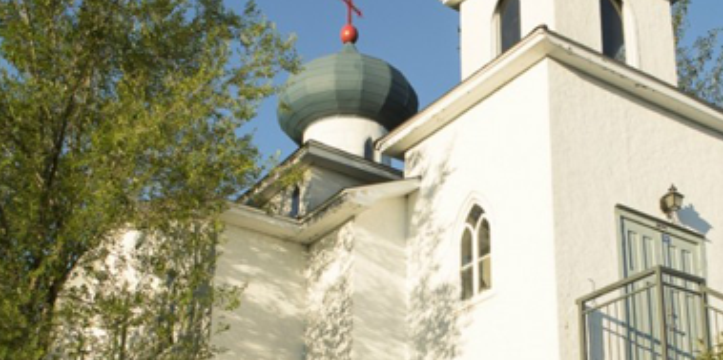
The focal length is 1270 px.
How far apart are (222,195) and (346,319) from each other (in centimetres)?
333

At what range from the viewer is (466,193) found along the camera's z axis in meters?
15.9

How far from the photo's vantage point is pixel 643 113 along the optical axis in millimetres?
16083

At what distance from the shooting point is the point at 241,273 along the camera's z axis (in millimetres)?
17080

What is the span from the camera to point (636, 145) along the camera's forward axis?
15.7 meters

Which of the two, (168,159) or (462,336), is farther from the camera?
(462,336)

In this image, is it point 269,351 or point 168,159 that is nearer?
point 168,159

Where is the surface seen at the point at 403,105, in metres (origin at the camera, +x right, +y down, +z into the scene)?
(0.79, -1.41, 23.96)

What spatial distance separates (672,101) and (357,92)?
8339 mm

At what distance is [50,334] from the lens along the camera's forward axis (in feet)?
39.6

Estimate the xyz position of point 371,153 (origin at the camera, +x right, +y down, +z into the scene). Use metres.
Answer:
(0.18, -0.49, 23.31)

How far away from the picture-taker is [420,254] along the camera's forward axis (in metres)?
16.5

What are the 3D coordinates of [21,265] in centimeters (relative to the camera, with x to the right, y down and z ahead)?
(-321, 81, 1233)

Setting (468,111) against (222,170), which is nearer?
(222,170)

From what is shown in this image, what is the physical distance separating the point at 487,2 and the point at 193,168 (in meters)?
6.79

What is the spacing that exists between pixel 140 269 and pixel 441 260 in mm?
4289

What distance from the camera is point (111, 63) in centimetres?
1361

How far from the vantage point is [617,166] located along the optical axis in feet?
50.3

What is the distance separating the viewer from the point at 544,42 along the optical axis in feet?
49.4

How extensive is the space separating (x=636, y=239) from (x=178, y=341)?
5525mm

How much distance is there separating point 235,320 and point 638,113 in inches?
230
